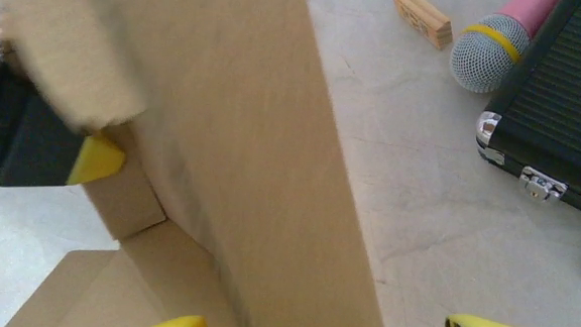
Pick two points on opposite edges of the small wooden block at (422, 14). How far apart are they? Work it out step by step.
Physical size ≈ 2.7 cm
Endpoints: (412, 27), (432, 4)
Size in pixels = √((432 − 412)² + (27 − 4)²) = 30 px
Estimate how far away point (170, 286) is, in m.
0.240
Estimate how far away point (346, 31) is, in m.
0.383
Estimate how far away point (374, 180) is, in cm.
33.3
